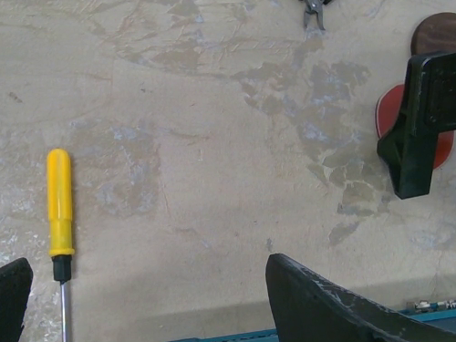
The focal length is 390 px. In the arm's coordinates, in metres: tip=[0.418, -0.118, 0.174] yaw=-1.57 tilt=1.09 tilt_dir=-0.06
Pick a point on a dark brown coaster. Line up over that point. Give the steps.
Dark brown coaster: pixel (449, 33)
Spot straight below the gripper: (136, 281)
Gap right in the picture ≈ 0.299 m
Gap up in the picture ≈ 0.236 m
Picture right, in the arm's axes = (cos(yaw), sin(yaw)) = (cos(-1.57), sin(-1.57)) = (0.001, -1.000)
Picture up, in the arm's axes = (-sin(yaw), cos(yaw)) = (1.000, 0.001)
Move = gap right × picture right + gap up × picture up = 0.299 × (0.001, -1.000) + 0.236 × (1.000, 0.001) = (0.236, -0.299) m
New position = tip + move = (0.418, -0.118) + (0.236, -0.299) = (0.654, -0.417) m
Length of the move = √(0.236² + (-0.299)²) = 0.381 m
Lined up before the move (within 0.02 m)? 0.381 ≥ 0.02, so no
